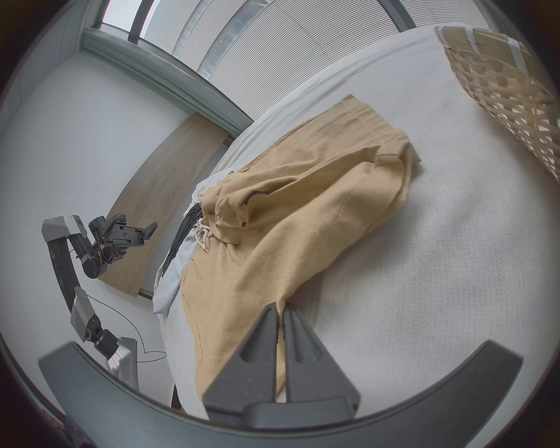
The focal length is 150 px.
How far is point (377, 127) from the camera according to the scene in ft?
0.412

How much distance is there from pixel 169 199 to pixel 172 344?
924 mm

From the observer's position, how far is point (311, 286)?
109 mm

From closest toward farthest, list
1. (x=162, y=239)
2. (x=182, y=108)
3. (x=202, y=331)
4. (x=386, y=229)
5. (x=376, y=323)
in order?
1. (x=376, y=323)
2. (x=386, y=229)
3. (x=202, y=331)
4. (x=162, y=239)
5. (x=182, y=108)

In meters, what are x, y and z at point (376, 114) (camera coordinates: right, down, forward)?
(0.115, -0.130, 0.134)

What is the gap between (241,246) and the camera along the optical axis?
0.698 feet

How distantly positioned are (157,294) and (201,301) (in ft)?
1.161

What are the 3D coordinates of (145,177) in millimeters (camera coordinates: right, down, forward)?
(-904, -318, 790)

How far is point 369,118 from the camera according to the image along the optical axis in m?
0.140

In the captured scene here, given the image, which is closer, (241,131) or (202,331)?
(202,331)

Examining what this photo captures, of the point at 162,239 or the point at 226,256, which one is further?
the point at 162,239

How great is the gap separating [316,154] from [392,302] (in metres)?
0.174

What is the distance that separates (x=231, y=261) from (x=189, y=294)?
0.150 metres

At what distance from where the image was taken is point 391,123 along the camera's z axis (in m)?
0.119

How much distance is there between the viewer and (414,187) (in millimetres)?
81

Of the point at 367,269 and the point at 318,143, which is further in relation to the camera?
the point at 318,143

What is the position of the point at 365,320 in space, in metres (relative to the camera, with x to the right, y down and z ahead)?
(0.050, 0.056, 0.072)

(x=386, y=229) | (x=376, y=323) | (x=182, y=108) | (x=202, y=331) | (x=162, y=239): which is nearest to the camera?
(x=376, y=323)

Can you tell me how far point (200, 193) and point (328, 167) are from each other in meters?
0.619

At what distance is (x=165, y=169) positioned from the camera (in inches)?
34.87

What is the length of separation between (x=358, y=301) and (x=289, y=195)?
98 millimetres

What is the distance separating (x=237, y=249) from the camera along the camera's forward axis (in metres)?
0.216

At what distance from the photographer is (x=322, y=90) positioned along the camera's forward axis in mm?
334
